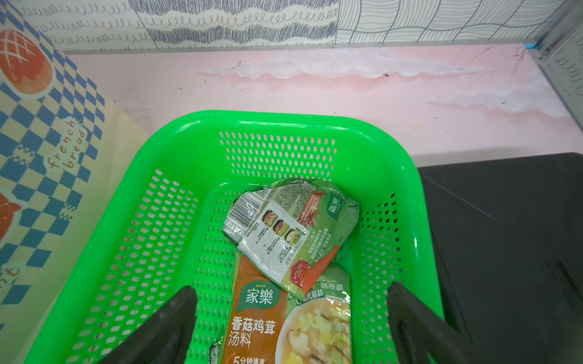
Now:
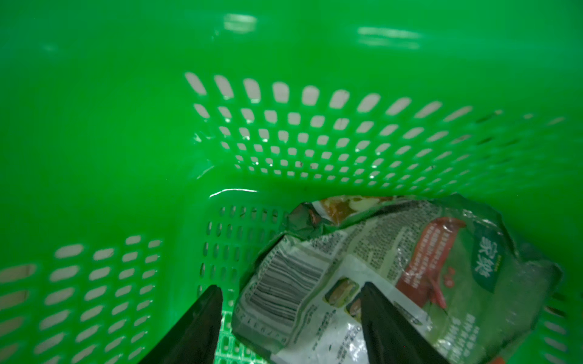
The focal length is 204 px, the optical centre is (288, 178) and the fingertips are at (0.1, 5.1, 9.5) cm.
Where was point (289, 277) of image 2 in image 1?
[246, 206]
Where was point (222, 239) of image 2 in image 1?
[222, 205]
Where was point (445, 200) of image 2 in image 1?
[317, 183]
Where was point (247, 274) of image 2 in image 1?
[230, 208]
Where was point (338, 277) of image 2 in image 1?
[267, 209]
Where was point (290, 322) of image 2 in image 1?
[245, 226]
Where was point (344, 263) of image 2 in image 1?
[269, 203]
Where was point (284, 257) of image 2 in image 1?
[244, 197]
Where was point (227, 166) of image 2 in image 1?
[228, 171]
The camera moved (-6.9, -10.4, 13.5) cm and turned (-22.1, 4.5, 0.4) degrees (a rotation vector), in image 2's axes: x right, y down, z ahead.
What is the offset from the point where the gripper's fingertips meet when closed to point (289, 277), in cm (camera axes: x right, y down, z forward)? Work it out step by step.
Match in image 1: (246, 206)
Lens distortion: small
With the camera's turn undone = (246, 206) rotated by (22.1, -4.5, -0.4) degrees = (228, 126)
Parallax in y = 126 - 277 = -151 px
Pixels from centre = 126 - 178 = -52 px
Depth = (focal length * move down - pixels from centre * move ahead) / parallax = (204 * (-10.4) - (-52) * 13.5) / (-151) = (-2121.6 - (-702)) / (-151) = -1419.6 / (-151) = 9.4 cm
Right of the camera: about 0.0 cm
Down from the camera: about 4.3 cm
Offset = (right, down, depth) - fingertips = (0.0, 4.3, 9.4) - (0.1, 5.1, 9.5) = (-0.1, -0.8, -0.1) cm
Between the fingers? yes
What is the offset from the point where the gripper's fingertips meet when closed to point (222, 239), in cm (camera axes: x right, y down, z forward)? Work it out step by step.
Match in image 1: (222, 205)
Lens distortion: small
With the camera's turn undone = (222, 205) rotated by (22.1, -4.5, -0.4) degrees = (202, 125)
Parallax in y = 125 - 239 = -114 px
Pixels from centre = 125 - 178 = -53 px
Depth = (focal length * move down - pixels from centre * move ahead) / parallax = (204 * (-10.4) - (-53) * 13.5) / (-114) = (-2121.6 - (-715.5)) / (-114) = -1406.1 / (-114) = 12.3 cm
Right of the camera: about -4.0 cm
Down from the camera: about 3.5 cm
Offset = (right, down, depth) - fingertips = (-4.0, 3.5, 12.3) - (0.1, 5.1, 9.5) = (-4.1, -1.6, 2.8) cm
Between the fingers? no
